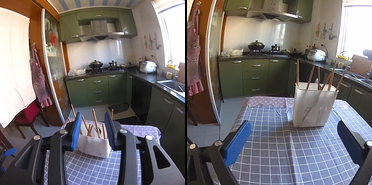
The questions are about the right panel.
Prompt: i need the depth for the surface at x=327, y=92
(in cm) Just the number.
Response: 30.6

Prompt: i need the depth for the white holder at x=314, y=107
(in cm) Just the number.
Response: 33.1

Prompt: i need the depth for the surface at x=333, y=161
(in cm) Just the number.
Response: 22.8

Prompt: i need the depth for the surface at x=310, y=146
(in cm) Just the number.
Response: 29.1

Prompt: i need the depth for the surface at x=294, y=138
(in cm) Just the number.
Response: 32.5

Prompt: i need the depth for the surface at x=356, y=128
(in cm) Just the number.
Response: 34.9

